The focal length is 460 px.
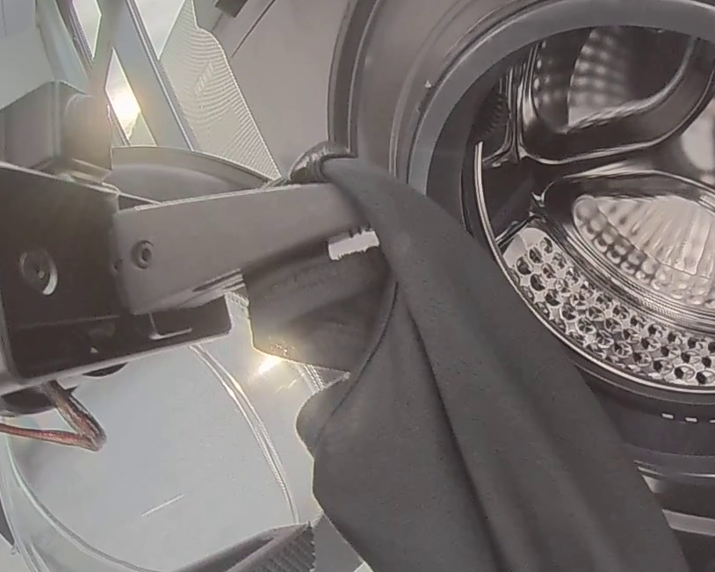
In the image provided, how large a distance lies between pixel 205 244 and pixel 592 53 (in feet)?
1.64

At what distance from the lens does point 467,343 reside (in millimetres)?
107

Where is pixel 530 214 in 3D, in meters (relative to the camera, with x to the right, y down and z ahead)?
(0.226, -0.098, 0.575)

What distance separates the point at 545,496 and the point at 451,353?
0.137 feet

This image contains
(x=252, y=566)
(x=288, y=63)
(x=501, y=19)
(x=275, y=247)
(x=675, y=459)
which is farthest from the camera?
(x=288, y=63)

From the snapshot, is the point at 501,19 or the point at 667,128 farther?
the point at 667,128

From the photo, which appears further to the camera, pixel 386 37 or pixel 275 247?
pixel 386 37

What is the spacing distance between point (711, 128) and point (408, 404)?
450 millimetres

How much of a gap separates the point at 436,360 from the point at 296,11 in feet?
0.96

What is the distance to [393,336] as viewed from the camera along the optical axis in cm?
11.7

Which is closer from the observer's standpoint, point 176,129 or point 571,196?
point 571,196

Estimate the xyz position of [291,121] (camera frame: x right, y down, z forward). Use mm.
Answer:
(-59, -134, 380)

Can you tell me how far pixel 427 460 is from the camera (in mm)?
106

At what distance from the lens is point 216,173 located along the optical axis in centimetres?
34.5

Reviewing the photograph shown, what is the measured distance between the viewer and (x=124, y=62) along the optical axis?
8.082 feet

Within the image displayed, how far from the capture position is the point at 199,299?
14.7 centimetres

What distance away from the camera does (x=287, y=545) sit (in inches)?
3.78

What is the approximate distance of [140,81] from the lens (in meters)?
2.48

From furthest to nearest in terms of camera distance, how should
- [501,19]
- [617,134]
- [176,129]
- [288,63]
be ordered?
[176,129] > [617,134] > [288,63] > [501,19]

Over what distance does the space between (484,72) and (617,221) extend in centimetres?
38.7

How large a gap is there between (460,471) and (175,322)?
98mm

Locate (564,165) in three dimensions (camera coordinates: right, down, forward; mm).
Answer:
(253, -157, 525)

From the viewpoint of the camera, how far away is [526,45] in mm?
196
